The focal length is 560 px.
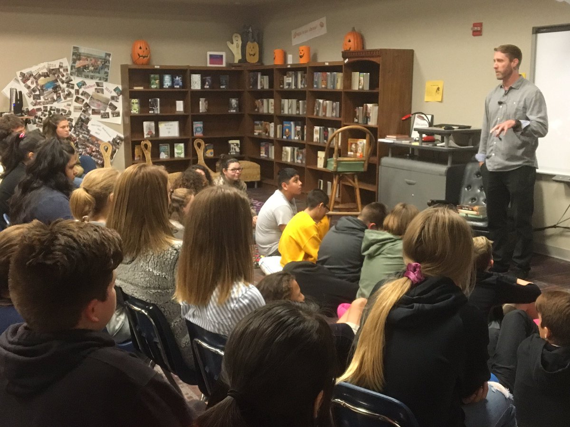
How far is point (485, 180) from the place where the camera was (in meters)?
4.59

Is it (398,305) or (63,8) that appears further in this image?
(63,8)

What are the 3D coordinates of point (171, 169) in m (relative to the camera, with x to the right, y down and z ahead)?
(-1.71, -0.66, 8.47)

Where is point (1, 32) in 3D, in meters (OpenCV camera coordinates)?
(-3.69, -2.35, 7.31)

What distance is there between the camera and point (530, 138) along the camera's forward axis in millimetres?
4254

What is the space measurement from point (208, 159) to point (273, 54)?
1.90 meters

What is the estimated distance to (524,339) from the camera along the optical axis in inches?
87.4

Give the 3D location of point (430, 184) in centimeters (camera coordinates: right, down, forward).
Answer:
(137, -27, 529)

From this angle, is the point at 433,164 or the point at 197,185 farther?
the point at 433,164

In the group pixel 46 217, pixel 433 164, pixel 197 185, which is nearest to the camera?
pixel 46 217

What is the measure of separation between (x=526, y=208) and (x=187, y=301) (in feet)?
11.2

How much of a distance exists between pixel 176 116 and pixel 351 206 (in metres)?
3.23

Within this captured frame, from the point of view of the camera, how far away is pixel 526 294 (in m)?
2.50

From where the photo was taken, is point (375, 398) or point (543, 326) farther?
point (543, 326)

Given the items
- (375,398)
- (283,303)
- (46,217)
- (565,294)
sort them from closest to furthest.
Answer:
(283,303) < (375,398) < (565,294) < (46,217)

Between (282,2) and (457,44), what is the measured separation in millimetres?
3419

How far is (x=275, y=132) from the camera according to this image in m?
8.30

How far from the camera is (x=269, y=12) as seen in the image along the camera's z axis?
28.2 ft

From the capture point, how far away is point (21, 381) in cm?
108

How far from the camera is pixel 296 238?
11.8 ft

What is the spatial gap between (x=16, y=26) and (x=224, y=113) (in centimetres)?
302

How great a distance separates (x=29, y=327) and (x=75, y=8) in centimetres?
754

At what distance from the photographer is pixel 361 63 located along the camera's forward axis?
6.61 meters
